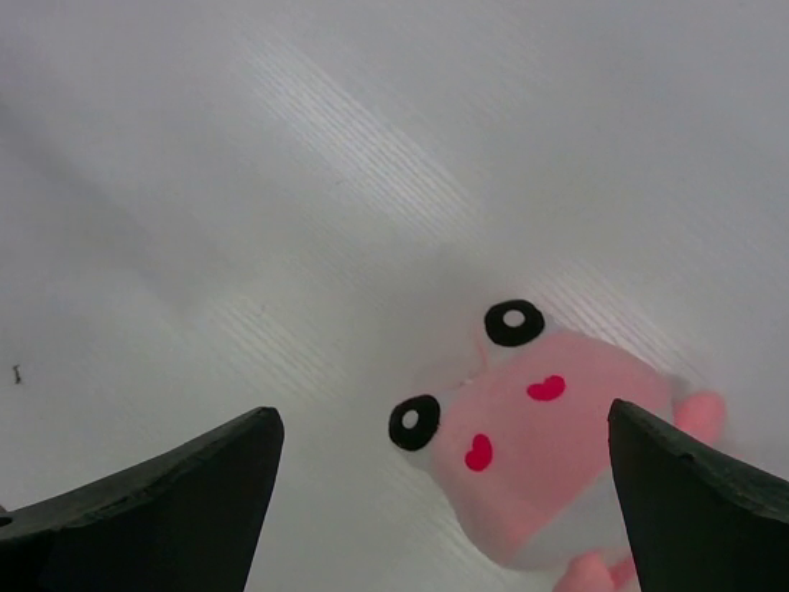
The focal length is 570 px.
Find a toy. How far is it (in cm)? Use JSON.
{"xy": [512, 443], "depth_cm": 23.5}
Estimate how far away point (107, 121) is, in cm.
32.5
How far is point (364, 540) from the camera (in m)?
0.324
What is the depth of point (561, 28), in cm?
29.8
